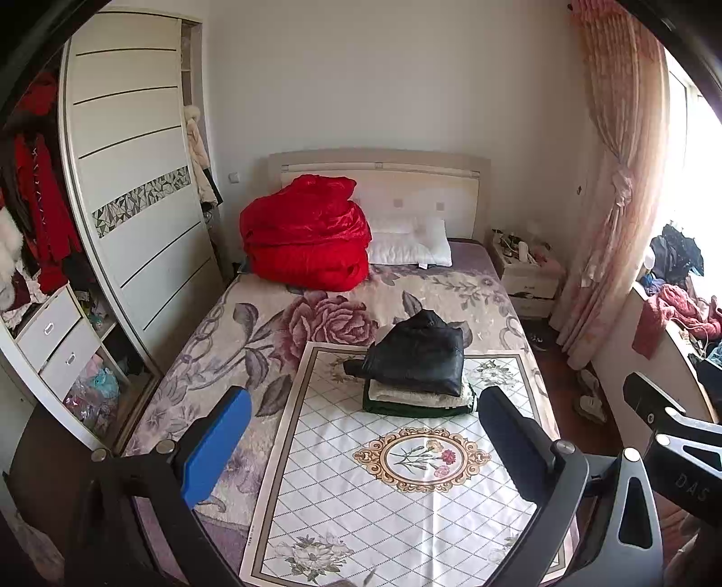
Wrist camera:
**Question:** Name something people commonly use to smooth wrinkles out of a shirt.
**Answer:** A clothes iron

**Question:** Determine the distance from the folded black jacket at pixel (x=418, y=357) to the red quilt at pixel (x=307, y=239). Answer in m. Answer in JSON.
**Answer:** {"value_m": 0.72}

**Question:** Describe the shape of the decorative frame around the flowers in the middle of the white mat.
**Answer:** The frame is an oval with ornate, scrolled edges.

**Question:** Going by depth from the camera, is the red quilt at pixel (x=307, y=239) the nearer one relative to the point at (x=539, y=205)? Answer in JSON.
**Answer:** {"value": true}

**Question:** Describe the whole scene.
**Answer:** A bed with a floral cover stands against a pale wall, with a bundled red quilt and a white pillow near the headboard. A stack of folded items topped by something black sits on a white patterned mat on the bed. There is an open wardrobe on the left, and a nightstand, a pink curtain and a bright window with clothes on its sill on the right.

**Question:** Depth comparison between the folded black jacket at pixel (x=418, y=357) and the point at (x=156, y=317): which is farther? Answer in JSON.
**Answer:** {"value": "point at (x=156, y=317)"}

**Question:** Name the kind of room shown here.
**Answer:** A bedroom

